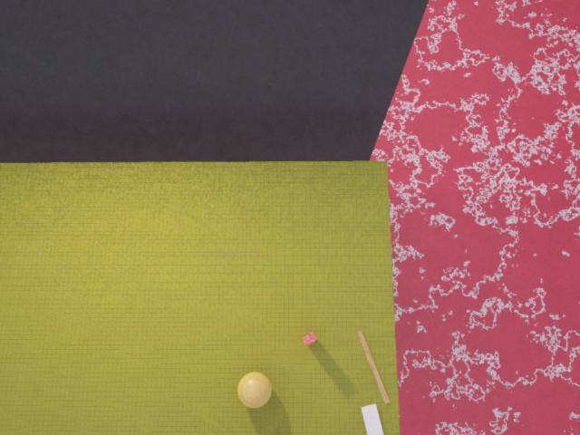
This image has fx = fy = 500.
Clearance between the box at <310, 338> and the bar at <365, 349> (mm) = 83
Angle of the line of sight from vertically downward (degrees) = 14
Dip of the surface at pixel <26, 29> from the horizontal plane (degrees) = 90
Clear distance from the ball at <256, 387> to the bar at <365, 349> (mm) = 196
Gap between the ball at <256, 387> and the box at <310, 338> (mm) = 98
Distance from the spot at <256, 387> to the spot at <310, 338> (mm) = 133
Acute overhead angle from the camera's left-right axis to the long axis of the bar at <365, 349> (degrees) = 70
